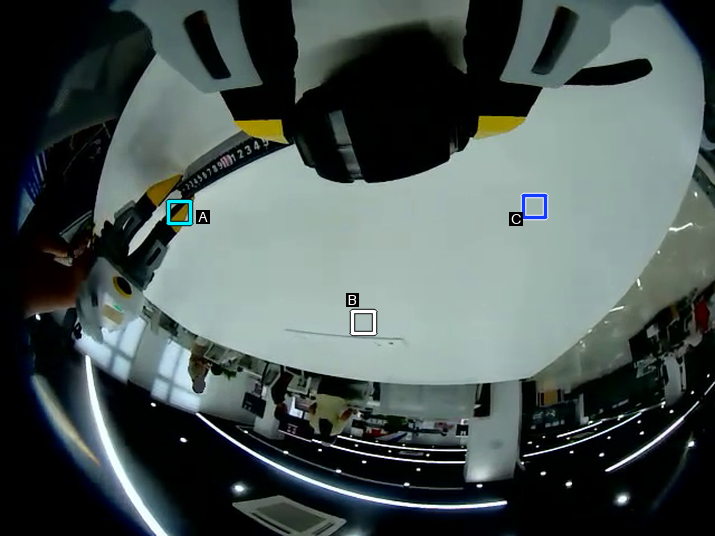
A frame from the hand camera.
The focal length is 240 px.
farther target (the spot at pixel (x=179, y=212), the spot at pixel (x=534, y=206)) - the spot at pixel (x=179, y=212)
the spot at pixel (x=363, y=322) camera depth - 40.3 cm
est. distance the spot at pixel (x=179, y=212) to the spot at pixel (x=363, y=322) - 33.2 cm
